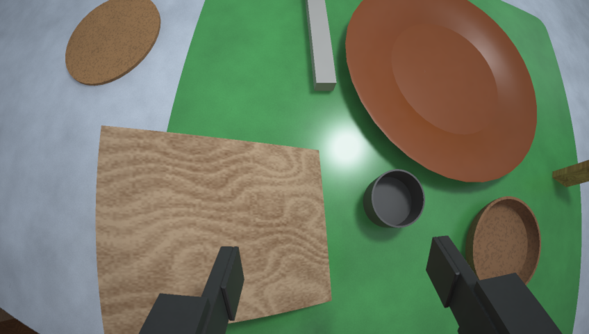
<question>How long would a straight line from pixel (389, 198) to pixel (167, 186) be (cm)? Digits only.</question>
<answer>14.8</answer>
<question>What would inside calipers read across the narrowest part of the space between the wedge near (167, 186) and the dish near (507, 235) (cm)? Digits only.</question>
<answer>10.9</answer>
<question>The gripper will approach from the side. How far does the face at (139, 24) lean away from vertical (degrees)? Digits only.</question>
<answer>90</answer>
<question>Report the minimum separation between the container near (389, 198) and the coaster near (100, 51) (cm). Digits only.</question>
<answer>21.2</answer>
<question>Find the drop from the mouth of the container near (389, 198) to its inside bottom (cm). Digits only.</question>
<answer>1.8</answer>
